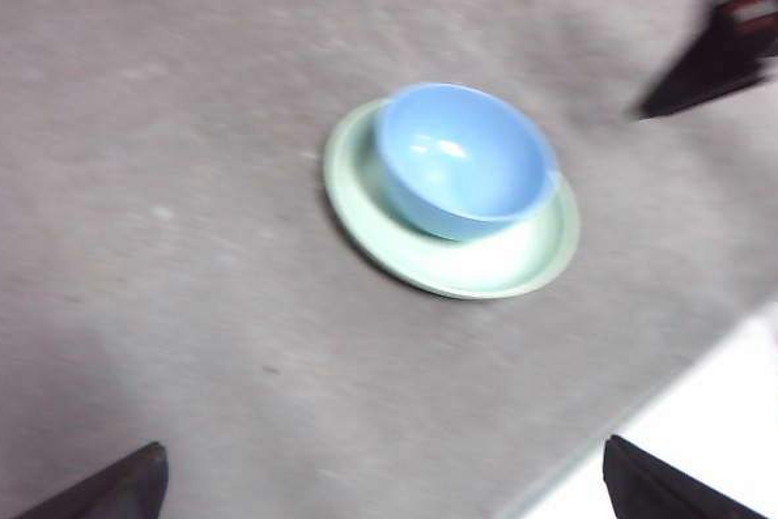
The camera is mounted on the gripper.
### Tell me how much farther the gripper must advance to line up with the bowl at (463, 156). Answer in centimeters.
39 centimeters.

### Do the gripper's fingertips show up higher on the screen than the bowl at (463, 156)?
No.

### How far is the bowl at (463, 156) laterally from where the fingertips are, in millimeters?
I'd say 61 millimeters to the right.

